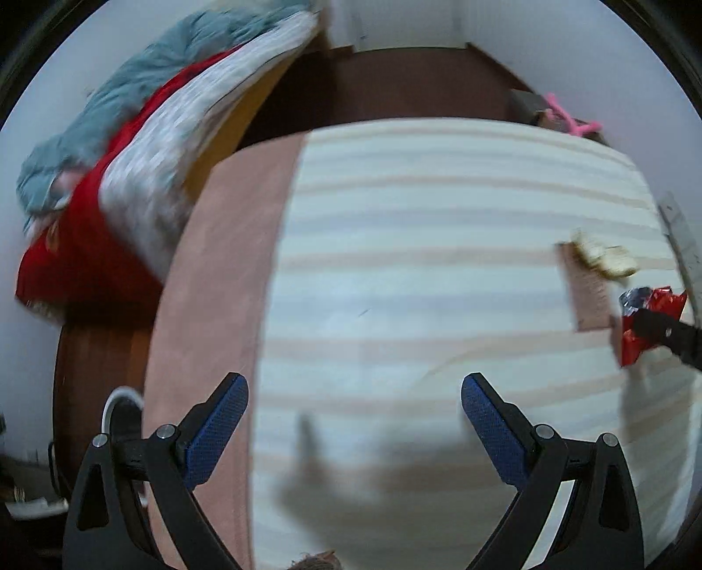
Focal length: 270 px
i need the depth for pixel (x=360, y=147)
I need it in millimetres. ~252 millimetres
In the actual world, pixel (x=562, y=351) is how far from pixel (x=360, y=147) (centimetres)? ~26.3 centimetres
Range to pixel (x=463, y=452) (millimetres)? ~134 millimetres
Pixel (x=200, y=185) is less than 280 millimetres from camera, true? no
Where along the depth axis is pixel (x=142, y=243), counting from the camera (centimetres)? ~39.1 centimetres
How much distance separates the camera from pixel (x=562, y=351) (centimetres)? ~14.3 centimetres
